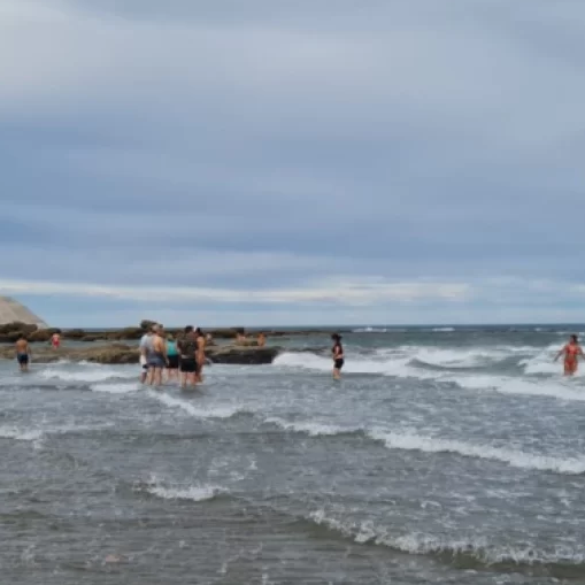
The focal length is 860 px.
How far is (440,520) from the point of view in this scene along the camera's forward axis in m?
8.47

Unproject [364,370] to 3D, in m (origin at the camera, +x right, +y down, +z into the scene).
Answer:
(3.29, 3.58, 39.41)

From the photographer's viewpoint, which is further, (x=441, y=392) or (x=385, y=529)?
(x=441, y=392)

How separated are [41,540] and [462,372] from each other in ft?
101

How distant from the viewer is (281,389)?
2674cm

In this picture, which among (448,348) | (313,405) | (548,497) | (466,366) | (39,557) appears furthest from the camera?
(448,348)

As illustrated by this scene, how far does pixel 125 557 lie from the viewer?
23.0 feet

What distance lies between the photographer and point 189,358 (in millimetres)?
27710

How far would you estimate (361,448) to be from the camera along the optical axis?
43.5ft

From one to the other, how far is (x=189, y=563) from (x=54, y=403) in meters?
14.9

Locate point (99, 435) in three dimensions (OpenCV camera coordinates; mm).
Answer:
(-3335, 2466, 14726)

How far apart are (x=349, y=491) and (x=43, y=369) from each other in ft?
97.9

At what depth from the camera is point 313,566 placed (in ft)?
22.4

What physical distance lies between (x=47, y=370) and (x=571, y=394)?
21.8m

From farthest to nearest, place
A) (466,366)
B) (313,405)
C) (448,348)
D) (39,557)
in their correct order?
(448,348) > (466,366) > (313,405) > (39,557)

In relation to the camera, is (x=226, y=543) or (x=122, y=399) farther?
(x=122, y=399)

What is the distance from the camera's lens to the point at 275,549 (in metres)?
7.33

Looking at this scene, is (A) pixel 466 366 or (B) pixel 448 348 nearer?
(A) pixel 466 366

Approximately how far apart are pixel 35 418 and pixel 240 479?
8.29 meters

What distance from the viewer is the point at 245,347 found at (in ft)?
148

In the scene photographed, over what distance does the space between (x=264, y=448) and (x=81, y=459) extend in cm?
283

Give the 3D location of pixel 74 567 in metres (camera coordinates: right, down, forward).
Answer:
(-1.73, 2.18, 6.73)

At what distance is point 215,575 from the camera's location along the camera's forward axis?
21.6 ft
